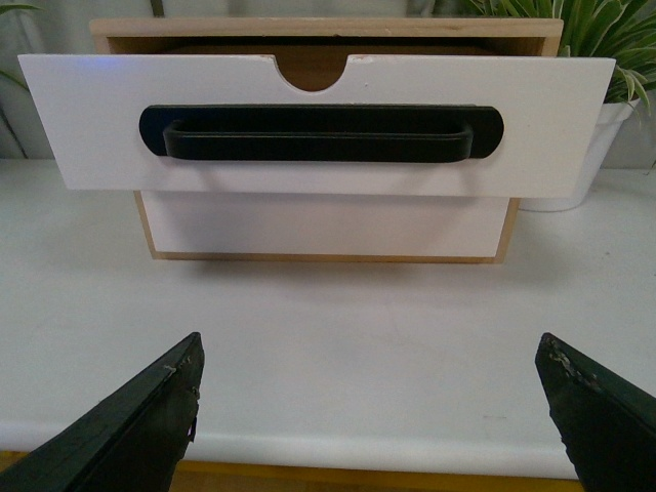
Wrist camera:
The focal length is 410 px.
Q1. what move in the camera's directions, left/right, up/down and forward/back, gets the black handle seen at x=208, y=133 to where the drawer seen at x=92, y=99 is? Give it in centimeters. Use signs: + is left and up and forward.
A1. (7.3, 2.6, 2.1)

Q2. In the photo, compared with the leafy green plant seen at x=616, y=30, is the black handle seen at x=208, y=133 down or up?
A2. down

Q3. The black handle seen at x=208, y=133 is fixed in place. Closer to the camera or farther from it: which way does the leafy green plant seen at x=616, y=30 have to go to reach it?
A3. closer

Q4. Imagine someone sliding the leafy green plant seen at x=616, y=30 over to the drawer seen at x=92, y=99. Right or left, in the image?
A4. left

